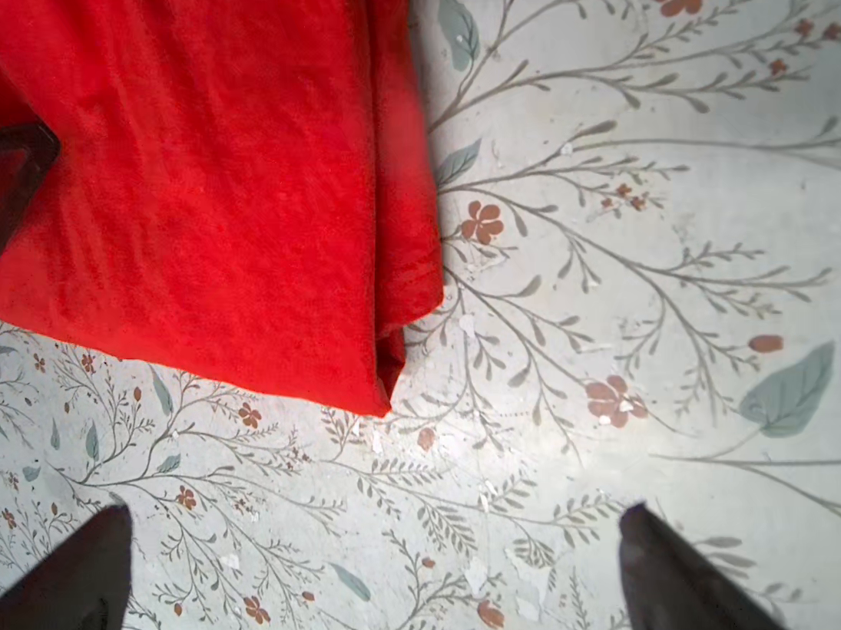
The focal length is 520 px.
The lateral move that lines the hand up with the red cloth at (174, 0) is 73 mm left.
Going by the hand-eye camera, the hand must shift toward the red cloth up.
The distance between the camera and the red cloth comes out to 193 mm.
